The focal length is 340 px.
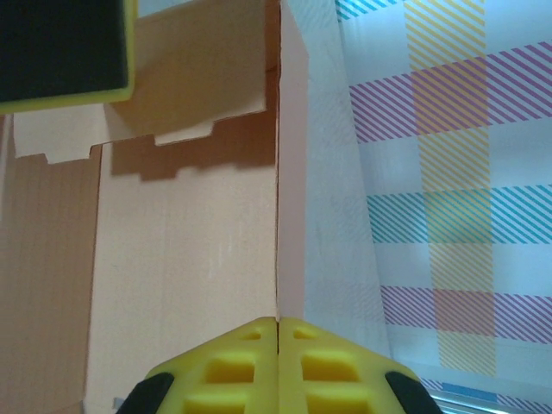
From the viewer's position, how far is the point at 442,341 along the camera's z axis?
602mm

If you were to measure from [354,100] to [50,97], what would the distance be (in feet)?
1.60

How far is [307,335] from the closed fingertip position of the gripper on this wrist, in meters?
0.01

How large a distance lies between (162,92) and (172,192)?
0.06 m

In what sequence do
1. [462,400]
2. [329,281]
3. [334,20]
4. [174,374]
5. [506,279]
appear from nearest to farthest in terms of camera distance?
[174,374] < [329,281] < [334,20] < [506,279] < [462,400]

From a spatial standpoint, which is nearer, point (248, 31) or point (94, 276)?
point (248, 31)

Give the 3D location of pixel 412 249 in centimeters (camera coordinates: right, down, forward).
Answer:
(23.2, 6.9, 55.8)

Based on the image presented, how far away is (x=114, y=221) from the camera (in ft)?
0.52

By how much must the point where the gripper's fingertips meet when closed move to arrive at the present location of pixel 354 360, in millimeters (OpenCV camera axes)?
(15, -4, -24)

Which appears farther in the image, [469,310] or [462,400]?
[462,400]

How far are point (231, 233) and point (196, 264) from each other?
0.02 m

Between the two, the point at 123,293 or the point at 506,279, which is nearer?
the point at 123,293

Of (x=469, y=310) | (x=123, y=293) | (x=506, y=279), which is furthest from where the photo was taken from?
(x=469, y=310)

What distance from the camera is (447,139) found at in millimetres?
469

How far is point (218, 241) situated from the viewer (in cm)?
14.2

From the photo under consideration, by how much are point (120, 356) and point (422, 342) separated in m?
0.61

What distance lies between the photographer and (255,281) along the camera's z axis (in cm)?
13.6

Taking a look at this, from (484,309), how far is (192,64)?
2.006 feet

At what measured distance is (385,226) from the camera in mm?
562

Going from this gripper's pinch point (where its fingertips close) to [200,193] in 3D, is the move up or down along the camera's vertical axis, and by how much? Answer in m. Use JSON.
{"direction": "up", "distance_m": 0.041}

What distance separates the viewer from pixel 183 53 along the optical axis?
99 millimetres

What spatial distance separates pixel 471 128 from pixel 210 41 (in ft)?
1.50

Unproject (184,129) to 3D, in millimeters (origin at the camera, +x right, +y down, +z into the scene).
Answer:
(-25, -22, 97)

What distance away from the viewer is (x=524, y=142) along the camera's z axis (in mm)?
429

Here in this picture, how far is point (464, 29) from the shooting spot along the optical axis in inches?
16.25

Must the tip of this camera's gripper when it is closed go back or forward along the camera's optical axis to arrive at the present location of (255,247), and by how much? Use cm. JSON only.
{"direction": "forward", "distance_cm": 4.4}

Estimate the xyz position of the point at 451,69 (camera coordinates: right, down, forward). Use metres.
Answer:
(0.232, -0.180, 0.435)
